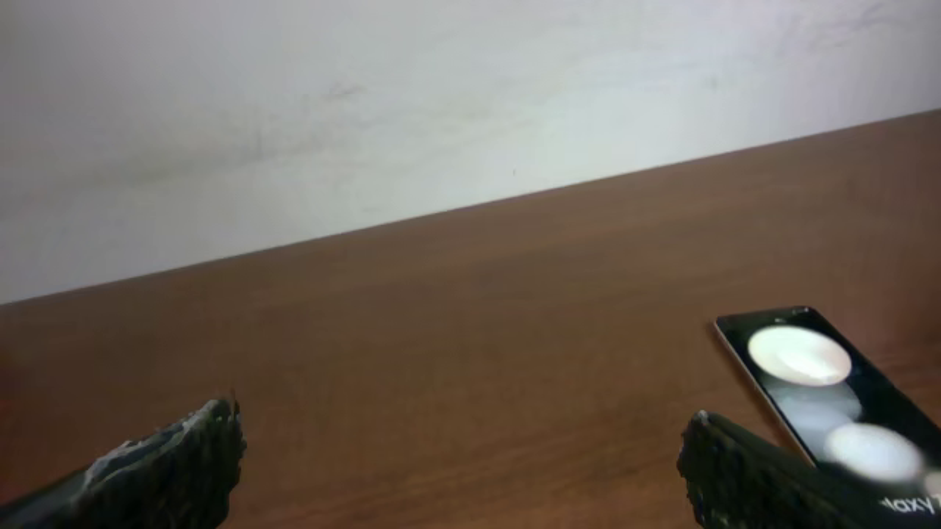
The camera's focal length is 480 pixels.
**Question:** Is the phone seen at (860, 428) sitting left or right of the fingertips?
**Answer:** right

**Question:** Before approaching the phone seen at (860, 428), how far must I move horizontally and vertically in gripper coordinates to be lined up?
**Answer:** 21.5 centimeters to the right / 12.3 centimeters down

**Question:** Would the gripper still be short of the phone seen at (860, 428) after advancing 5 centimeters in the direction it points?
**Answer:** yes

